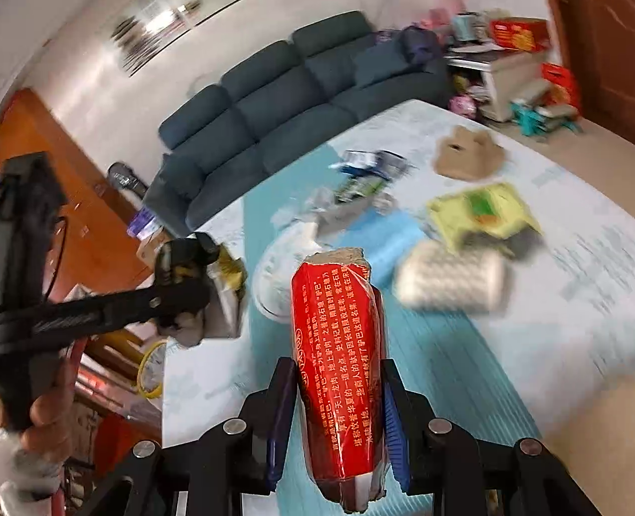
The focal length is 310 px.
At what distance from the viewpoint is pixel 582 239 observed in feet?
0.831

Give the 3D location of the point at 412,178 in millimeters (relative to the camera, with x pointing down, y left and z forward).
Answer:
(-134, -154, 474)

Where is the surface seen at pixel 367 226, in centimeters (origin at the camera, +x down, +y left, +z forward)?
(-3.6, -5.5, 33.8)

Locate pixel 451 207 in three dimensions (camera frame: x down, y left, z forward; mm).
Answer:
(-60, -149, 319)

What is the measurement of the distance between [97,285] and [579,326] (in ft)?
11.691

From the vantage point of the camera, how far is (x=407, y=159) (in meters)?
0.521

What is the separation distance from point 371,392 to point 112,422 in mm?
1825

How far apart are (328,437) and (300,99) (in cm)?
248.5

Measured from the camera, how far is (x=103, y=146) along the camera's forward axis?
2253 millimetres

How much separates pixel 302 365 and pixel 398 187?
42.4 centimetres

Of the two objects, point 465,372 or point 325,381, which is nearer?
point 325,381

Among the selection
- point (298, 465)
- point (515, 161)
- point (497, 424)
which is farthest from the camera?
point (515, 161)

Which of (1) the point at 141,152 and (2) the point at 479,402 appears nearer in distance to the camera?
(2) the point at 479,402

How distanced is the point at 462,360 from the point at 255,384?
0.800 ft

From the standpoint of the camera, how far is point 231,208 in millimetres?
757

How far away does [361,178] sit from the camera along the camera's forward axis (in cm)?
53.0

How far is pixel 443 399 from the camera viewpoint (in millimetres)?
233

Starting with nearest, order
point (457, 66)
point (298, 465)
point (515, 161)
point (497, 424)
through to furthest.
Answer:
point (497, 424)
point (298, 465)
point (515, 161)
point (457, 66)

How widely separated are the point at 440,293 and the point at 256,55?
2555 millimetres

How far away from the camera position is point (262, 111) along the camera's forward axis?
86.95 inches

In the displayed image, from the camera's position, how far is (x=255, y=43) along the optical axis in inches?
82.95

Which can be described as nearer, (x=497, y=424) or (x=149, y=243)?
(x=497, y=424)

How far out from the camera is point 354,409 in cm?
9.5
